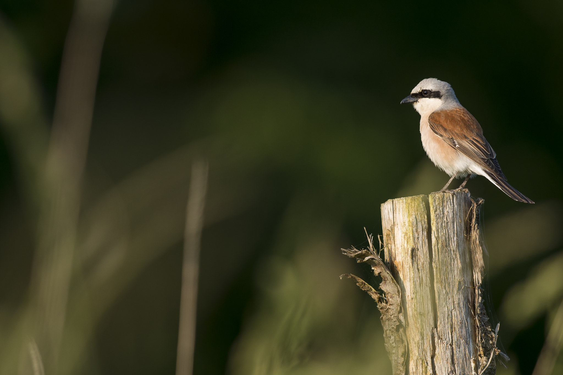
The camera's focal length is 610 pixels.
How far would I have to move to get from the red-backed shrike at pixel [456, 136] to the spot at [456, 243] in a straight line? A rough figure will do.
9 in
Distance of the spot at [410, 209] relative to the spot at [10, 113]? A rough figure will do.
9 in
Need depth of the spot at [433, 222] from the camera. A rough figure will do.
15 in
